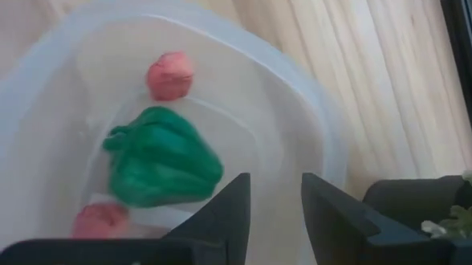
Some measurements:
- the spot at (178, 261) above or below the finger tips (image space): below
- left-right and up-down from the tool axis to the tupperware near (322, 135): 4.6 cm right; 2.2 cm down
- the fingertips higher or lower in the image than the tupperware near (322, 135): lower
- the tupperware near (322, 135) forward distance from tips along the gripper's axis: 11.5 cm
